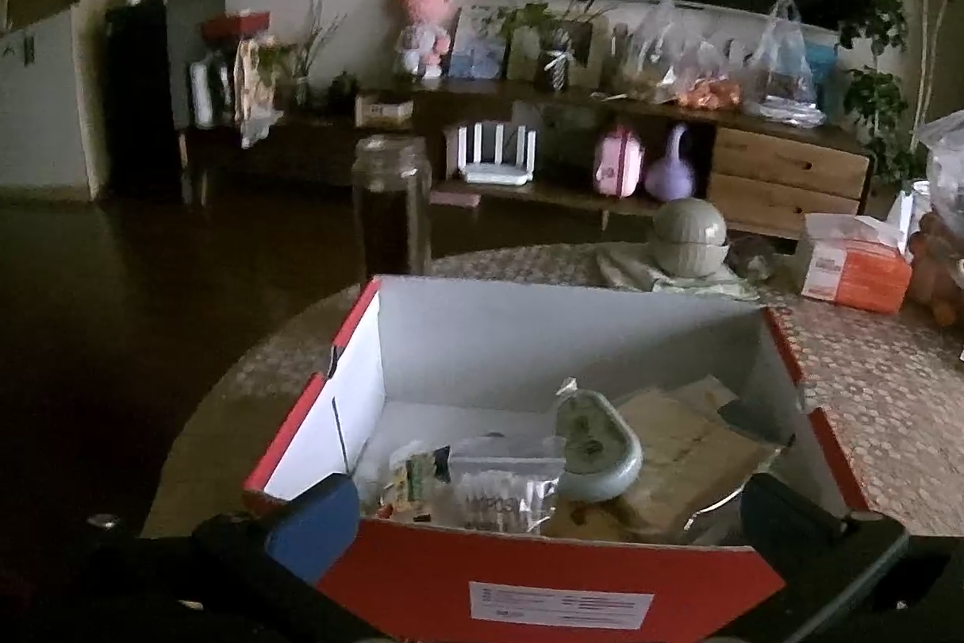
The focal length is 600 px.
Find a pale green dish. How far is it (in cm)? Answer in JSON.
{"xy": [597, 452], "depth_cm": 30.6}
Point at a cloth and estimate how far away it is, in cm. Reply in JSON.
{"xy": [627, 270], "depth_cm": 64.3}
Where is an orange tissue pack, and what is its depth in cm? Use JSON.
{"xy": [855, 268], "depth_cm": 61.1}
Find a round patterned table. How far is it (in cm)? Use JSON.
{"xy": [954, 434], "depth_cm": 44.5}
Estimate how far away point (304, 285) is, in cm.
166.0
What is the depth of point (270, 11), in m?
1.960
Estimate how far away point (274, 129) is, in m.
1.870
